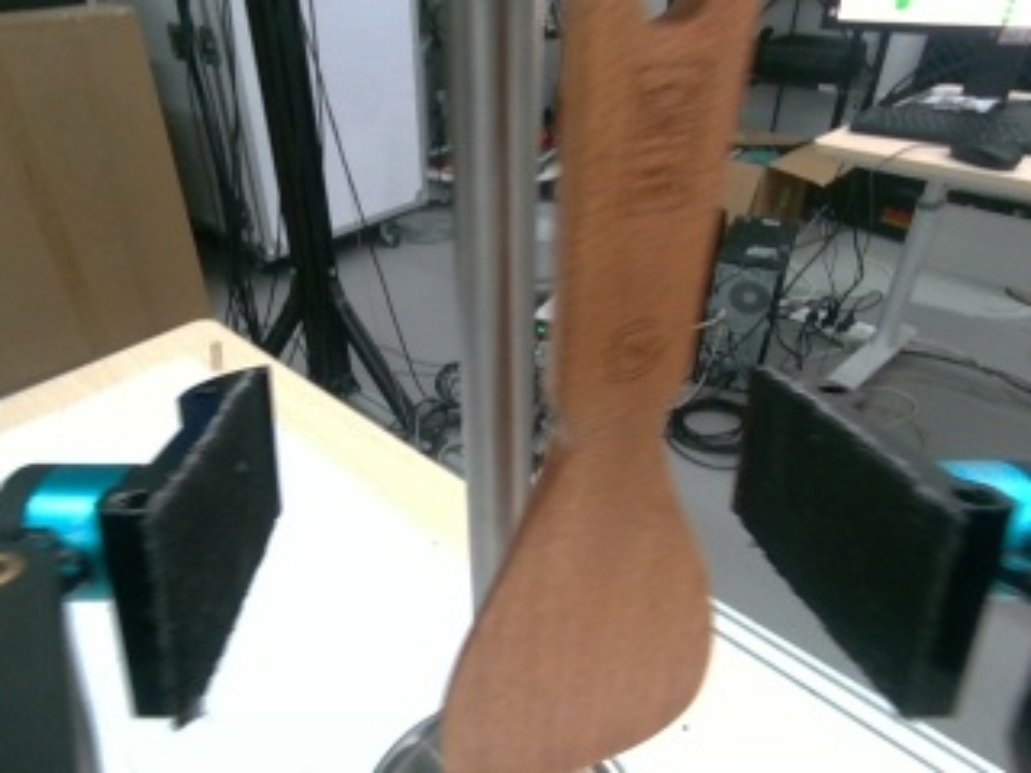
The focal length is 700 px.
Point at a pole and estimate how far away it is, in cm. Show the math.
Position in the image: (494, 291)
Edge pixels: (459, 304), (533, 304)
Span in the image = 533 − 459 = 74 px
True span ≈ 1.8 cm
Distance from the camera = focal length × true span / span in the image = 700 × 1.8 / 74 = 17.0 cm
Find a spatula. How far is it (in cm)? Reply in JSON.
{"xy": [623, 404], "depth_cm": 12.9}
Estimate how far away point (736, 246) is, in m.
1.640
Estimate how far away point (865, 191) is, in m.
2.470
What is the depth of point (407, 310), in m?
2.223
